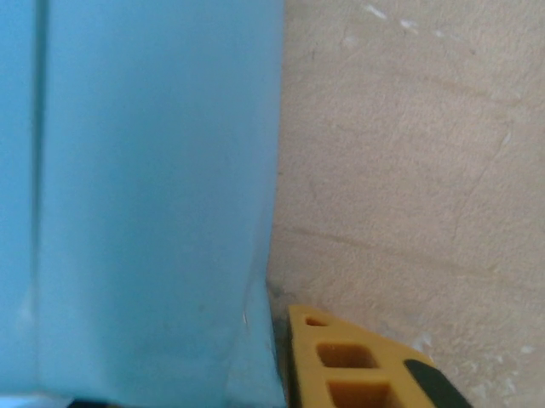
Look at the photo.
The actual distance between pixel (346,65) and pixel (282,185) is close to 0.04 m.
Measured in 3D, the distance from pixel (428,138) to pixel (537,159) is 0.03 m.
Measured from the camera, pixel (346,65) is 0.09 m away.
